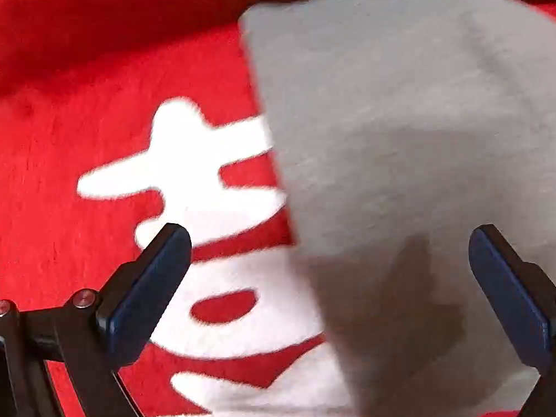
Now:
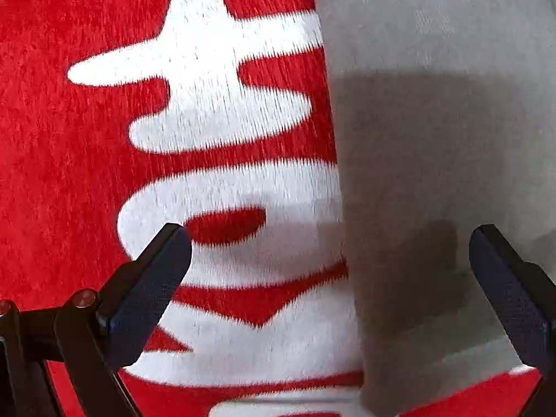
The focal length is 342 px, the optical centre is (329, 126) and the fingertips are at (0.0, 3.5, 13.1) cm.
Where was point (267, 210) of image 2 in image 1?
[259, 291]
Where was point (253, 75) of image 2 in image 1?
[232, 176]
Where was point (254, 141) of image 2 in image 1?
[240, 233]
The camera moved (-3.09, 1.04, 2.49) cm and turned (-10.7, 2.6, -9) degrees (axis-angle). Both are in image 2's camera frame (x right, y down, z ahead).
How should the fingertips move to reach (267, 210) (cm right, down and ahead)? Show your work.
In image 1: (259, 291)
Lens distortion: too large to triangulate
Estimated depth ~ 17.2 cm
Right of the camera ~ -3.2 cm
Down from the camera ~ 4.4 cm
Offset = (right, down, depth) - fingertips = (-3.2, 4.4, 17.2) - (0.0, 3.5, 13.1) = (-3.2, 0.9, 4.1) cm
If I closed now, would that point be between the fingertips? no
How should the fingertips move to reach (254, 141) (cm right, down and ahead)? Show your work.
In image 1: (240, 233)
Lens distortion: too large to triangulate
Estimated depth ~ 17.6 cm
Right of the camera = (x - centre x) * depth / focal length = (254 - 329) * 17.6 / 342 = -3.9 cm
Down from the camera = (y - centre y) * depth / focal length = (141 - 126) * 17.6 / 342 = 0.8 cm
Offset = (right, down, depth) - fingertips = (-3.9, 0.8, 17.6) - (0.0, 3.5, 13.1) = (-3.9, -2.7, 4.5) cm
If I closed now, would that point be between the fingertips? no
